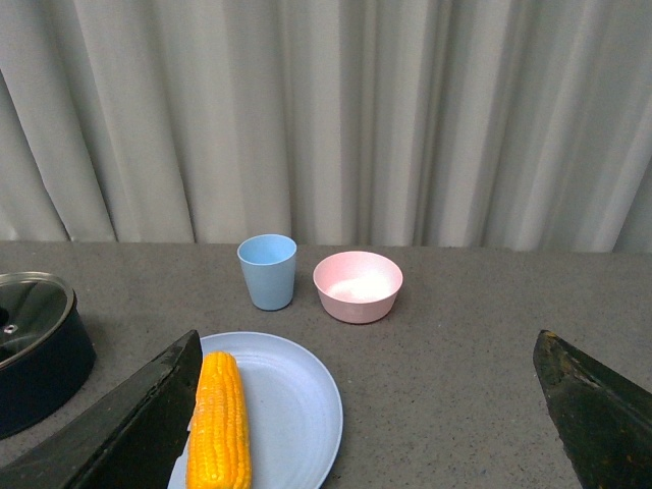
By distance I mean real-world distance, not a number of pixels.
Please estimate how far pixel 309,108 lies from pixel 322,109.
0.9 inches
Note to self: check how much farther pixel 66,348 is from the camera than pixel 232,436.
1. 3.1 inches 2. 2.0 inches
1
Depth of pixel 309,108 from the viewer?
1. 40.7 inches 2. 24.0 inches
2
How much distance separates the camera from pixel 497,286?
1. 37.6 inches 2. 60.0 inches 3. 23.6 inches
3
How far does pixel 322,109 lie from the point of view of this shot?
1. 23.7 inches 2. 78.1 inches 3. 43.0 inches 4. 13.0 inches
1
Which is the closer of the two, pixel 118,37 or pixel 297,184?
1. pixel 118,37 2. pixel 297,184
1
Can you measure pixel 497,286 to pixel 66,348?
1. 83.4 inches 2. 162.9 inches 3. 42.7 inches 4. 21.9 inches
4
